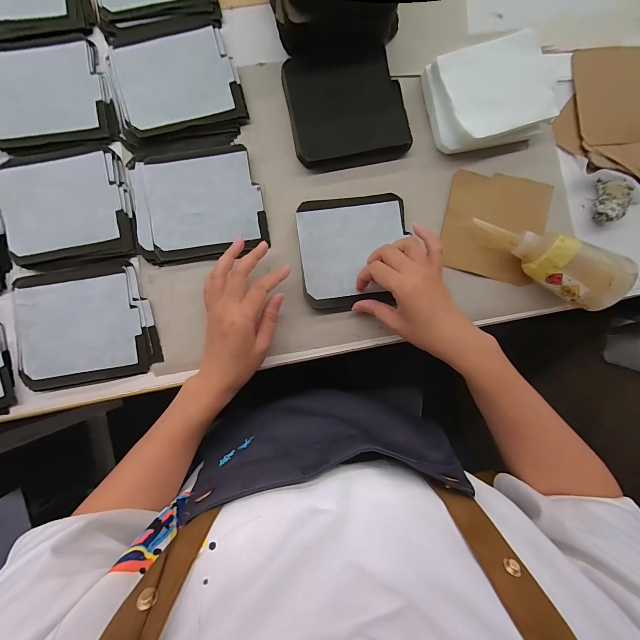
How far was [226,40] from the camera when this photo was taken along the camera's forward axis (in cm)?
39.0

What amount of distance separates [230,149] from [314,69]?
5.36 inches

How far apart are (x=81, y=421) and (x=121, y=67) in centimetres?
88.2

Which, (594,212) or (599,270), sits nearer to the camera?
(599,270)

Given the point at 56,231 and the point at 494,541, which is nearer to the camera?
the point at 494,541

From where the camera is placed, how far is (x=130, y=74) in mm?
386

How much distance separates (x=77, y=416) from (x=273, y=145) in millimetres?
918

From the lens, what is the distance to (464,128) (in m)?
0.37

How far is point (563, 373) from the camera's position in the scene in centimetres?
58.7

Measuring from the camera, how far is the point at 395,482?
24.6 cm

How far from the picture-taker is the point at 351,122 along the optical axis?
14.80 inches

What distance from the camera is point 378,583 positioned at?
0.19 m

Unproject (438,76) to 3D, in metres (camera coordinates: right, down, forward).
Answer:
(0.139, -0.284, 0.369)

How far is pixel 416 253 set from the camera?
1.103 feet

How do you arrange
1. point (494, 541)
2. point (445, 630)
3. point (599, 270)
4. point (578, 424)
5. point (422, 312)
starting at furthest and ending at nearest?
point (578, 424), point (599, 270), point (422, 312), point (494, 541), point (445, 630)

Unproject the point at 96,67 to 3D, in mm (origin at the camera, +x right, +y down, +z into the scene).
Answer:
(-272, -307, 384)

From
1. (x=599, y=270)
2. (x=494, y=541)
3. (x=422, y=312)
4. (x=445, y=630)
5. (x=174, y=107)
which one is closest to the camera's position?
(x=445, y=630)

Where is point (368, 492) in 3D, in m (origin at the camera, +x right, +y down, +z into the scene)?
(0.036, 0.129, 0.237)

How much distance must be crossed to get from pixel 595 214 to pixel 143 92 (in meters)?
0.57

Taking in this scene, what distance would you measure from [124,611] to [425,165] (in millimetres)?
481

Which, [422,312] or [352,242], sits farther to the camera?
[352,242]

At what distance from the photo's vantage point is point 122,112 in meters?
0.38

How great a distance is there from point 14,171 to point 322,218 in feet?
1.20
